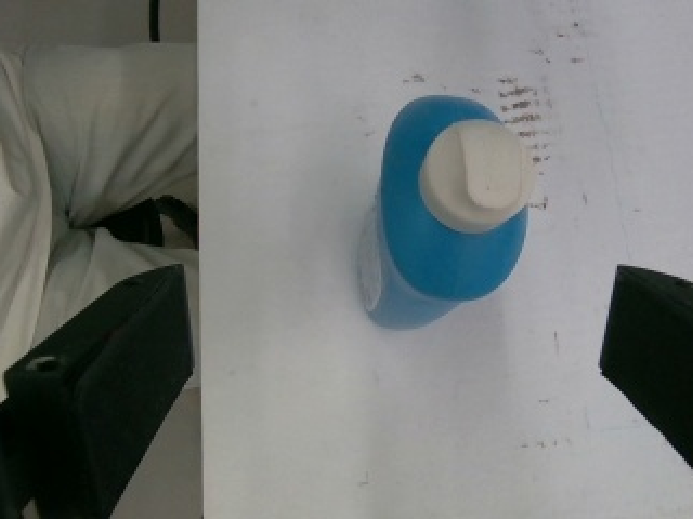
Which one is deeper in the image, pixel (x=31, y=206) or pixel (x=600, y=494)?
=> pixel (x=31, y=206)
